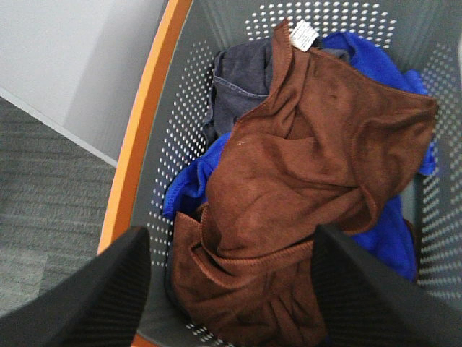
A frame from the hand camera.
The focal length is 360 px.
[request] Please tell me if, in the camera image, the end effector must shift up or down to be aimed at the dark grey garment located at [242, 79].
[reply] In the picture, up.
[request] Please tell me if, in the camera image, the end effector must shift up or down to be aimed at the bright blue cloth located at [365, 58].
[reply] In the picture, up.
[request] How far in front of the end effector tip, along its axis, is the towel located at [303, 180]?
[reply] I'd say 211 millimeters.
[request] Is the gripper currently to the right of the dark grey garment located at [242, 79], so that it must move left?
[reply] no
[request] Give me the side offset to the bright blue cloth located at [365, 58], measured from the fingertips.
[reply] From here, 161 millimeters right.
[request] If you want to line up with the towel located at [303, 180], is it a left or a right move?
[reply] My answer: right.
